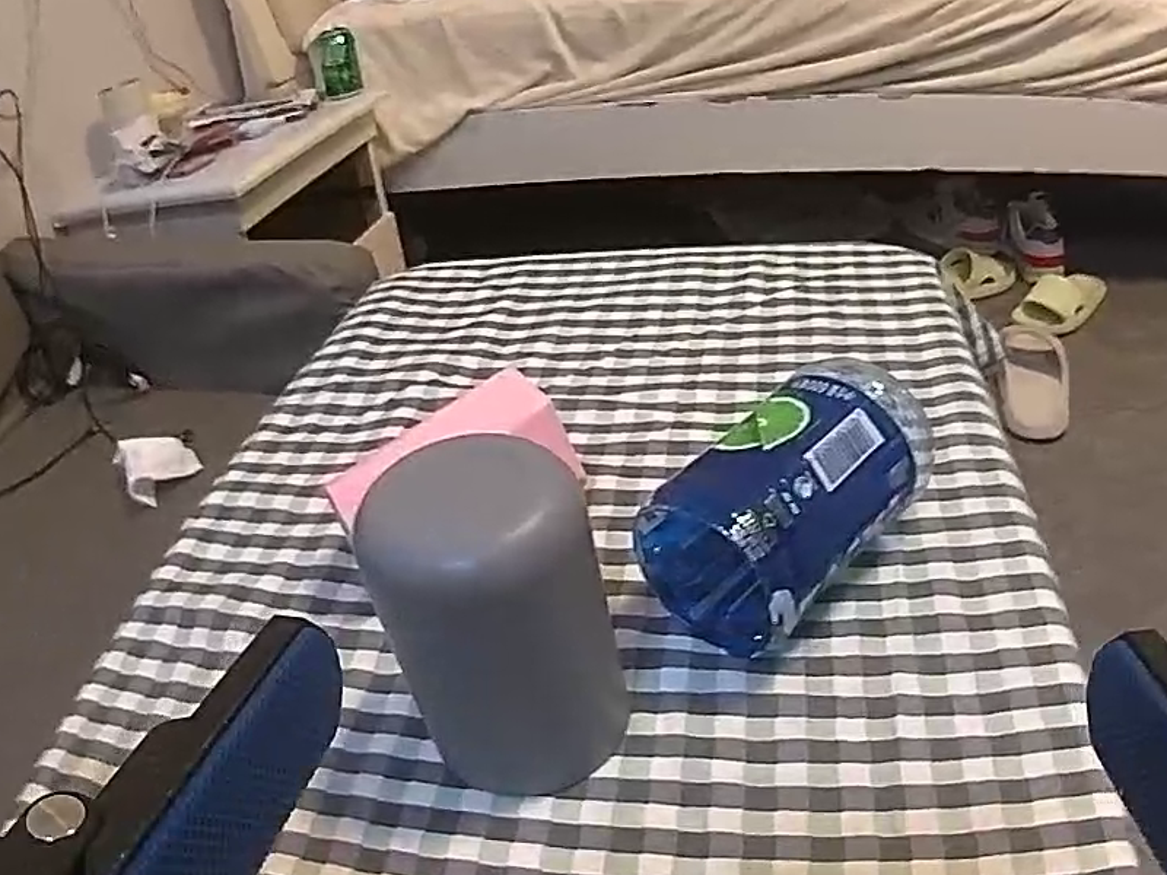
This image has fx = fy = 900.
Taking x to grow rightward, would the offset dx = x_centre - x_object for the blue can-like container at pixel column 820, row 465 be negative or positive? negative
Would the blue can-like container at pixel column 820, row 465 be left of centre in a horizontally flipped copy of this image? yes
